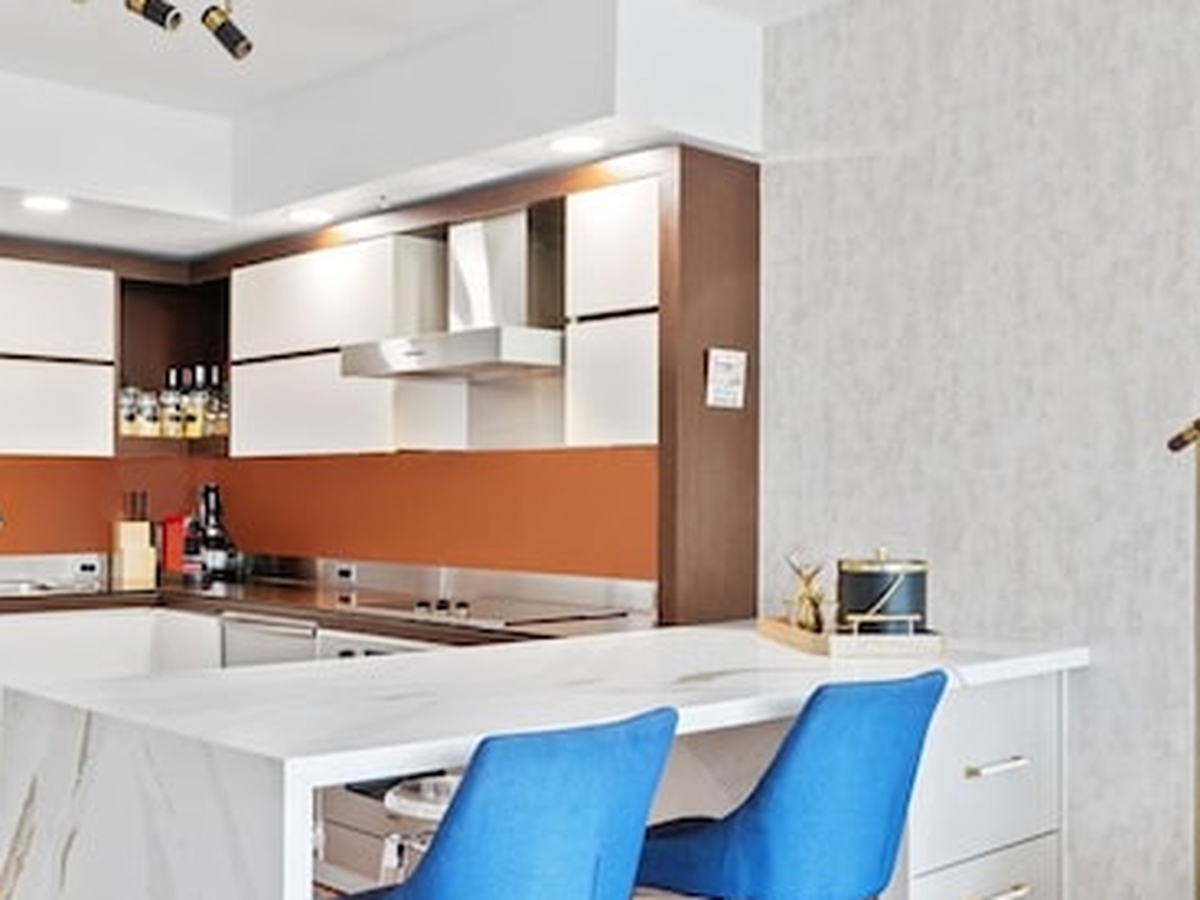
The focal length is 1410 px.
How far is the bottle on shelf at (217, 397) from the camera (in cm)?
577.0
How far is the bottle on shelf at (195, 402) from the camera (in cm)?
577.0
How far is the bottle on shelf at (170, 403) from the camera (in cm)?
576.2
